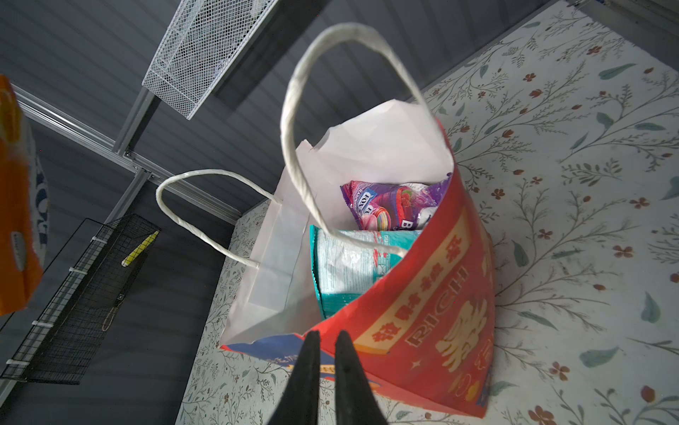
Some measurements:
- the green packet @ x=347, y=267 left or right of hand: Right
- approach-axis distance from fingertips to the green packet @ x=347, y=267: 4.3 inches
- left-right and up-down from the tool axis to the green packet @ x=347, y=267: Right: 0.6 inches, down: 2.2 inches
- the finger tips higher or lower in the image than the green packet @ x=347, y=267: Lower
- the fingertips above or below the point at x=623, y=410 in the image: Above
